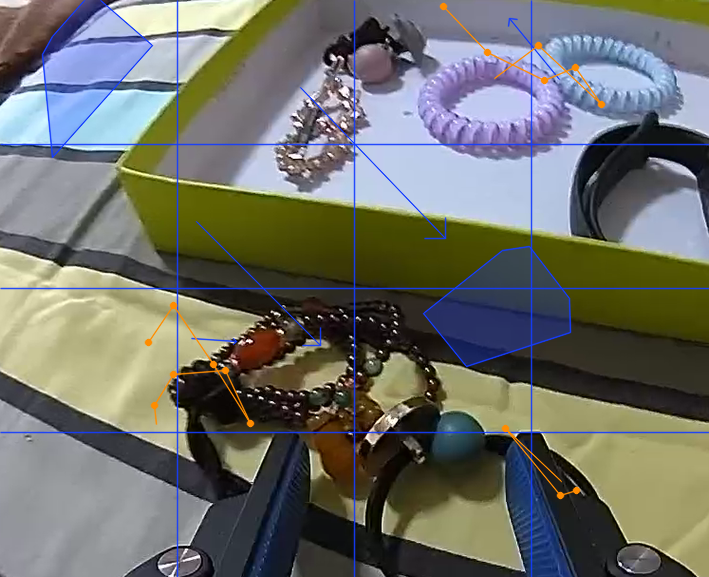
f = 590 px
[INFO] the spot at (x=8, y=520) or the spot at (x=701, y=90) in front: the spot at (x=8, y=520)
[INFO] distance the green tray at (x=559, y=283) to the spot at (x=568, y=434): 1.4 inches
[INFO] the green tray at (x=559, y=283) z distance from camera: 5.1 inches
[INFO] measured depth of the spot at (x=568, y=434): 4.9 inches
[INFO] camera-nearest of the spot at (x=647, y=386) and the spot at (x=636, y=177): the spot at (x=647, y=386)
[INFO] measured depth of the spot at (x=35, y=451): 5.6 inches
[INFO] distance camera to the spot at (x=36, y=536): 5.0 inches
